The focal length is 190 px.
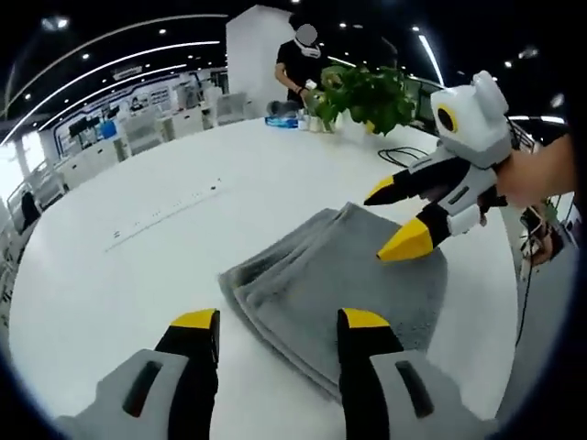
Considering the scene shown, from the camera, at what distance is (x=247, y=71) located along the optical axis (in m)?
2.440

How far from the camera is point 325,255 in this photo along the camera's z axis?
0.211 m

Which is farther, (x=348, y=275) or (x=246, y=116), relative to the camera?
(x=246, y=116)

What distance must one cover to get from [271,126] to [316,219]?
679mm

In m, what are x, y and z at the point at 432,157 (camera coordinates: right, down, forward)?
(0.185, -0.086, 0.188)

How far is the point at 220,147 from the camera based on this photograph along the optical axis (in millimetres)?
558

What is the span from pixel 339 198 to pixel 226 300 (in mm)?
243

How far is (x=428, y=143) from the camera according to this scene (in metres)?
0.840

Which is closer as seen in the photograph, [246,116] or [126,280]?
[126,280]

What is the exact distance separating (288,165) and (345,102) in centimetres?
30.7

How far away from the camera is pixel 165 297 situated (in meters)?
0.170

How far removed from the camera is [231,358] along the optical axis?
5.16 inches

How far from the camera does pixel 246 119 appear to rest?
2429 mm

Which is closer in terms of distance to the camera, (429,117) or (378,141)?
(378,141)

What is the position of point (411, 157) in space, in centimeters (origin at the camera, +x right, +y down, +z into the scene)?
(43.0, -23.4, 55.2)

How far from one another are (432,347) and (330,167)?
1.310 ft

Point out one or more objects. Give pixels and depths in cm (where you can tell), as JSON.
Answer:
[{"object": "white table", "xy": [137, 267], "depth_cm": 19.5}, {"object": "person", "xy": [298, 56]}, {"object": "towel", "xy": [330, 284], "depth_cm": 18.3}]

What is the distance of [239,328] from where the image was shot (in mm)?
155
